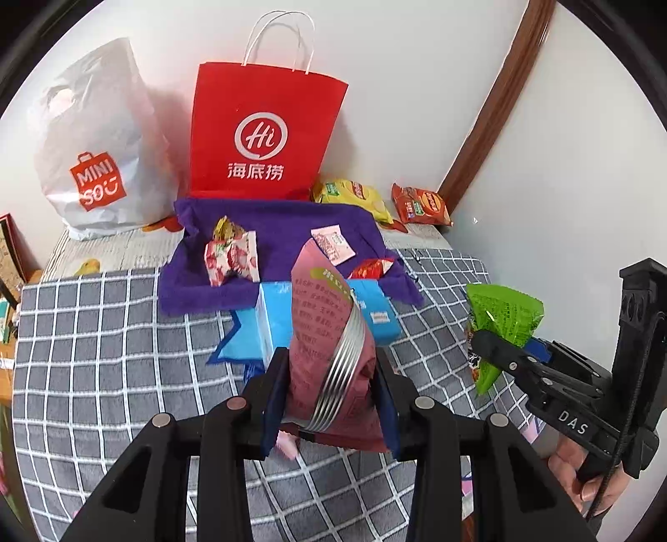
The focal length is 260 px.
Estimate depth: the point at (247, 354). I need it in centimetres. Use a full sentence.
The image puts the point at (247, 354) at a depth of 27.8cm.

Estimate depth: the point at (442, 371). I need it in centimetres. Use a full sentence.
The image puts the point at (442, 371) at a depth of 34.0cm.

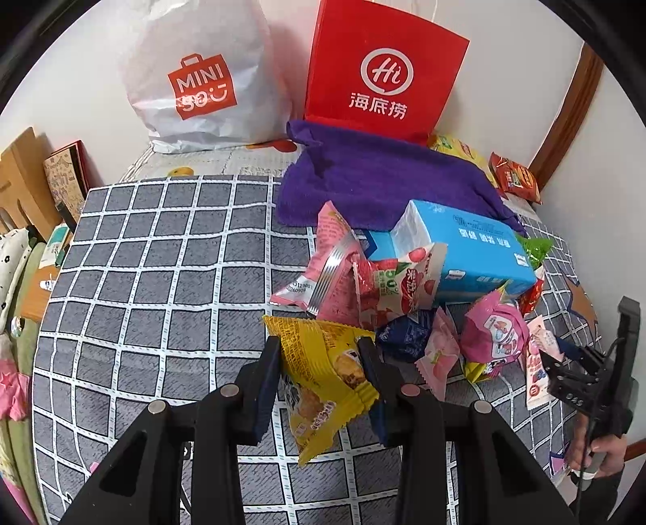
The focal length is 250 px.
Estimate depth: the point at (352, 258). I need it in centimetres. Use a full sentence.
The image puts the point at (352, 258) at a depth of 17.0cm.

Estimate depth: the point at (487, 224). I need it in centimetres. Use a full sentence.
The image puts the point at (487, 224) at a depth of 21.9cm.

